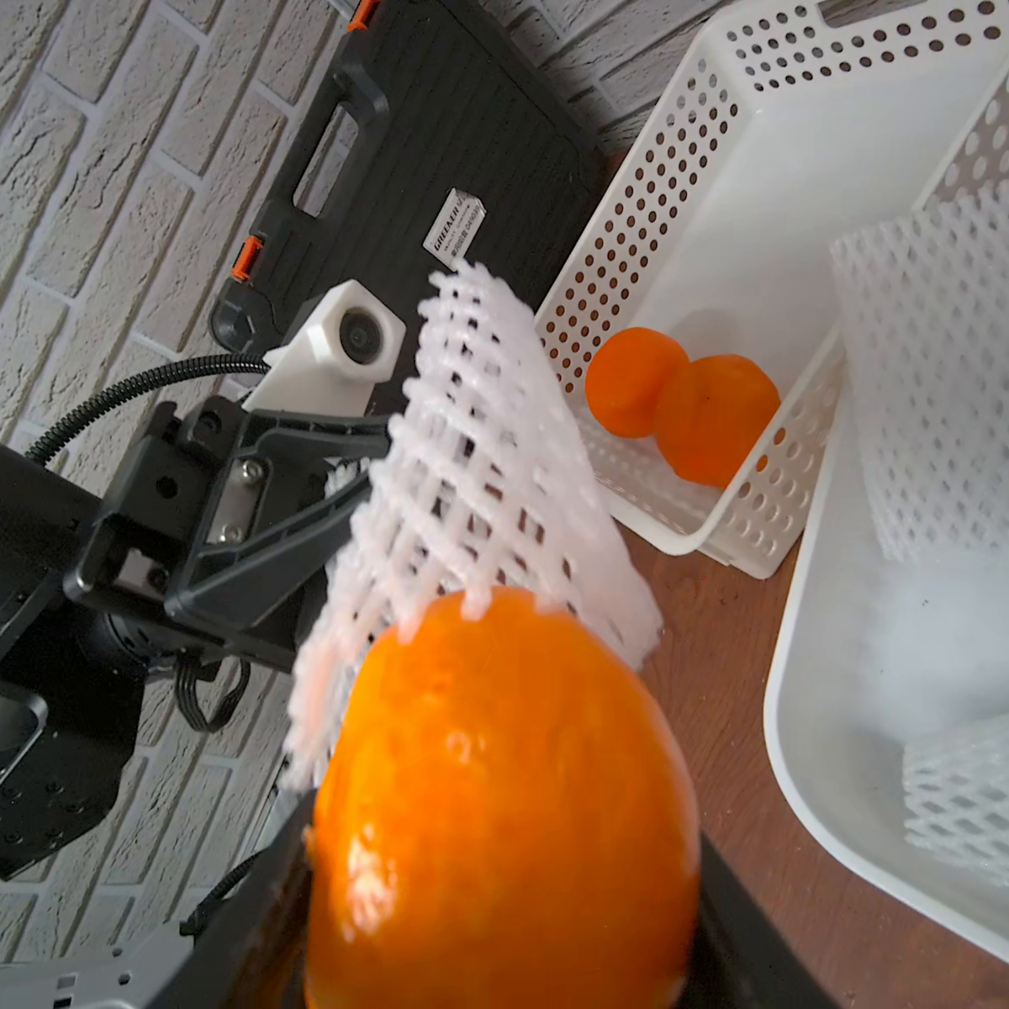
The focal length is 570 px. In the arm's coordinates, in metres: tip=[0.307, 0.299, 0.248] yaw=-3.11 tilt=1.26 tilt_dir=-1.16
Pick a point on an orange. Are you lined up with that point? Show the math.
Orange: pixel (504, 832)
Going straight down, the gripper lands at: (890, 876)
Error right in the image: about 0.028 m (as if seen from straight overhead; perspective puts the point's pixel left of the landing spot)
Error up in the image: about -0.006 m (as if seen from straight overhead; perspective puts the point's pixel above the landing spot)
Image right, in the arm's axes = (cos(yaw), sin(yaw)) = (cos(-3.11), sin(-3.11)) = (-1.000, -0.032)
Image up, in the arm's axes = (-sin(yaw), cos(yaw)) = (0.032, -1.000)
Move = error right * image right + error up * image up = 0.028 * (-1.000, -0.032) + (-0.006) * (0.032, -1.000) = (-0.028, 0.005) m
New position = tip + move = (0.307, 0.299) + (-0.028, 0.005) = (0.279, 0.304) m
Length of the move = sqrt((-0.028)^2 + 0.005^2) = 0.028 m
Lined up (within 0.02 m)? 0.028 >= 0.02, so no
